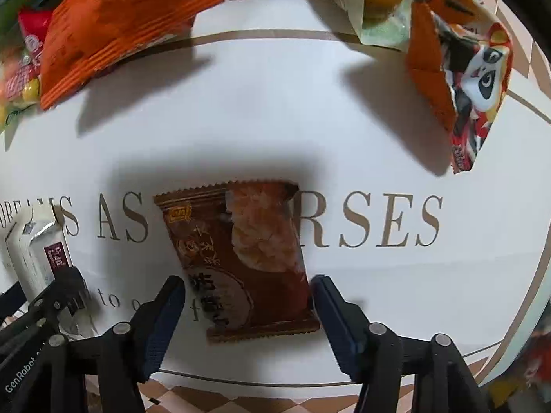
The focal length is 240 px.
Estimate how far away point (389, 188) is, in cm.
10.4
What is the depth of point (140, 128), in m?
0.11
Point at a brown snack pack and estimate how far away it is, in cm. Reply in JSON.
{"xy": [246, 257], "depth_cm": 11.2}
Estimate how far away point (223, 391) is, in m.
0.17
